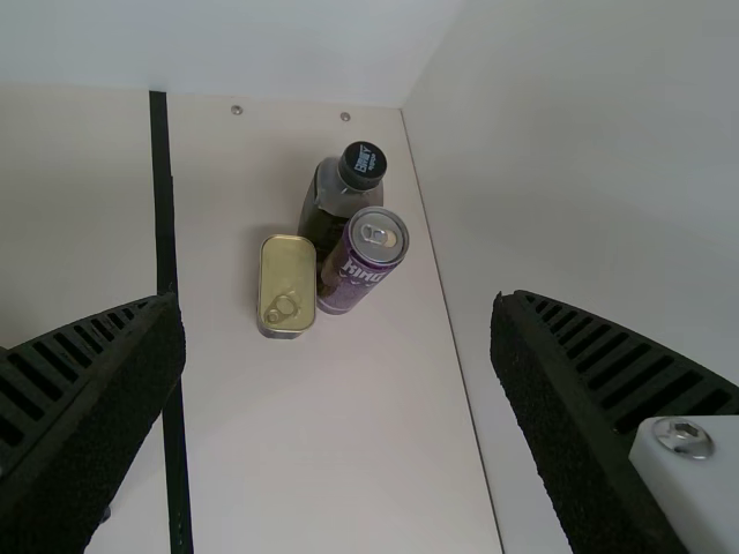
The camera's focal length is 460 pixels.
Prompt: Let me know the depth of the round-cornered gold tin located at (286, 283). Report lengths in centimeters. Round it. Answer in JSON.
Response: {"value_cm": 45}

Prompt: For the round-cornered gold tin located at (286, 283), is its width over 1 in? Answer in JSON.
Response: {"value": true}

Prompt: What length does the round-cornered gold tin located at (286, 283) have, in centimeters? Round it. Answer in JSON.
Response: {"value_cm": 10}

